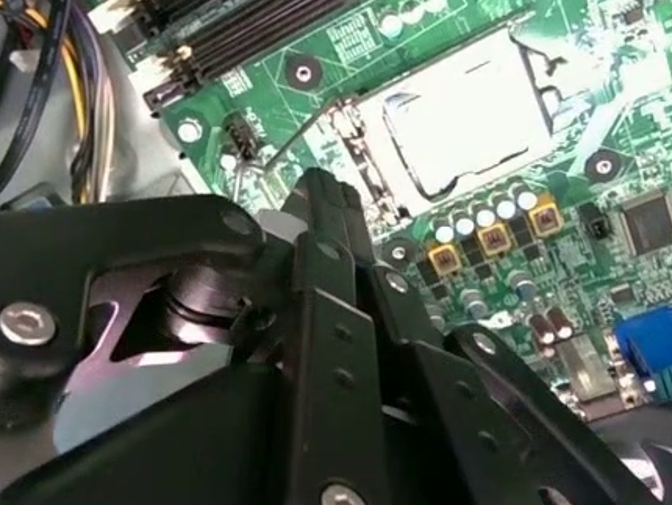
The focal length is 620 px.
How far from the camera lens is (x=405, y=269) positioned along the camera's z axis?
0.24 meters

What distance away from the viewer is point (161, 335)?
0.11m

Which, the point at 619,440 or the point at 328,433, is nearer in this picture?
the point at 328,433

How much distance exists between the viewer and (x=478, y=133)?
20.7 cm

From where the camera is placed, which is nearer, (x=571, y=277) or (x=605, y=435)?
(x=605, y=435)

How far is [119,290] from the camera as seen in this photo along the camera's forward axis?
0.303 feet

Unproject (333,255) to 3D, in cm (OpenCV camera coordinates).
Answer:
(-0.1, 0.1, 12.1)

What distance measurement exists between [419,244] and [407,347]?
5.25 inches

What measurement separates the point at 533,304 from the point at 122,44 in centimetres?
17.7

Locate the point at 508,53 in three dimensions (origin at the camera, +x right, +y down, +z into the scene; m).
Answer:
(0.053, -0.061, 0.196)

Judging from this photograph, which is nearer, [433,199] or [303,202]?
[303,202]

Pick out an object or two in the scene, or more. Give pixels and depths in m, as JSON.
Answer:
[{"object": "cpu", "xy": [466, 114], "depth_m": 0.204}, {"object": "motherboard", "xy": [654, 64], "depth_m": 0.202}]

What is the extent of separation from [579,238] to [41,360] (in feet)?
0.68

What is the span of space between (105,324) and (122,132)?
0.14 metres

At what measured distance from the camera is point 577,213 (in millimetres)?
229

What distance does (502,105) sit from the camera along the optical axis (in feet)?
0.67

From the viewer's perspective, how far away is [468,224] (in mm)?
222

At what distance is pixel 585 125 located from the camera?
21.3 centimetres
